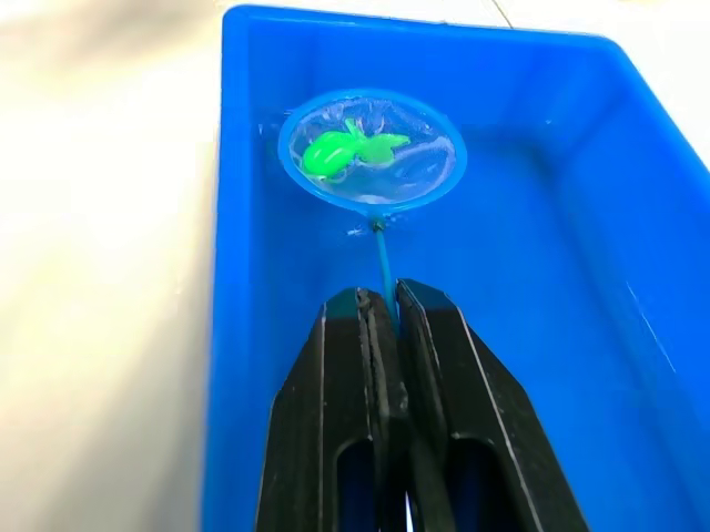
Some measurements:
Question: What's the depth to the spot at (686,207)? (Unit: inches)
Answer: 7.2 in

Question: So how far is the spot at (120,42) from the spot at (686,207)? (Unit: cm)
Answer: 33.2 cm

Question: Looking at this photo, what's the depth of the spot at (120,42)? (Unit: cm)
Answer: 28.0 cm

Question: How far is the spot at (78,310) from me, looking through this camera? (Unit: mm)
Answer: 183 mm

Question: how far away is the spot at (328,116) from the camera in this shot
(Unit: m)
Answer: 0.174 m

